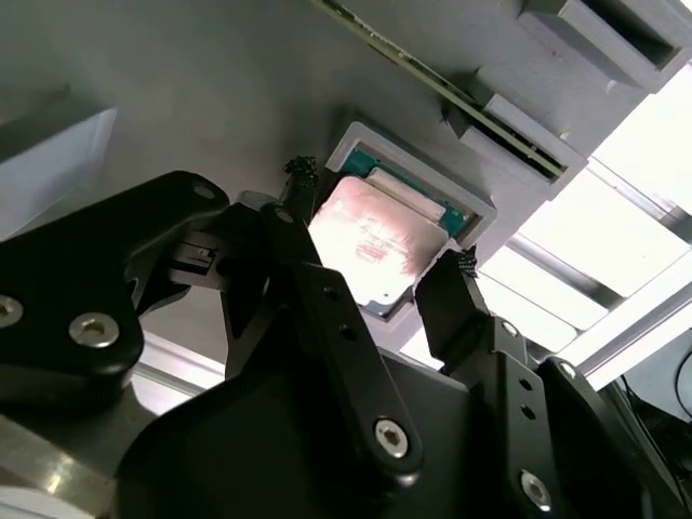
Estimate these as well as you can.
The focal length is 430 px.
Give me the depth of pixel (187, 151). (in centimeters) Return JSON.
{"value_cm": 14.8}

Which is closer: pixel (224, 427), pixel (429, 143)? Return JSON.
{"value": "pixel (224, 427)"}

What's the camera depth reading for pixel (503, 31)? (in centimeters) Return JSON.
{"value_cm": 12.3}

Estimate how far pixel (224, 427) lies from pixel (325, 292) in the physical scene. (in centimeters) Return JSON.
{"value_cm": 3.5}

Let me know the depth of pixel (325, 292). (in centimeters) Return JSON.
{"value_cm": 8.8}

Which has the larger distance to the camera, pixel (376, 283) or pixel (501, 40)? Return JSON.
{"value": "pixel (376, 283)"}

